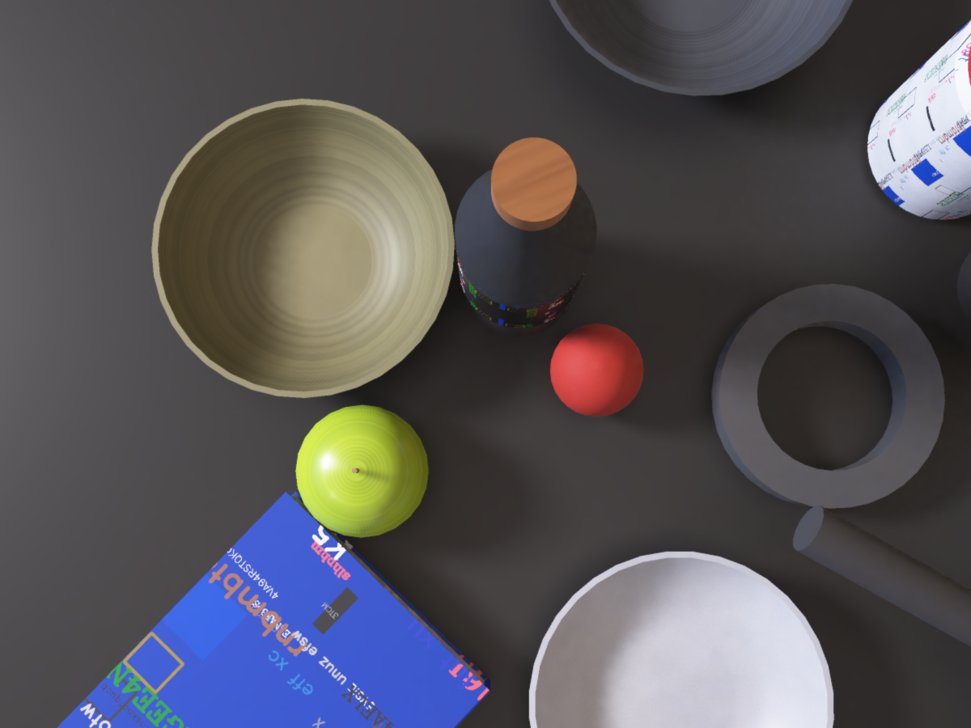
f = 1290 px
what is distance of the bottle at column 524, row 239 to the camera
Answer: 485 mm
Distance, the spot at pixel column 897, row 275 to the spot at pixel column 896, row 0?
Answer: 150 mm
How far does the spot at pixel column 943, row 352 lie from the point of view of this shot?
Answer: 680 mm
How far is the ball at column 596, row 370 from me, looking through this camera?
Answer: 632 mm
